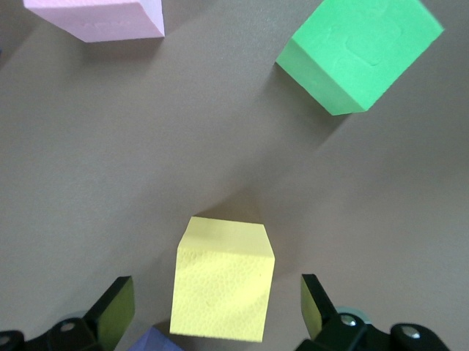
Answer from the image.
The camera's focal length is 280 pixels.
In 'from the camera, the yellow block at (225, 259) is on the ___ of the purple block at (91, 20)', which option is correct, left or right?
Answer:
right
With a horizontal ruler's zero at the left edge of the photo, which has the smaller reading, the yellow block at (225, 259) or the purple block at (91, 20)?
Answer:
the purple block
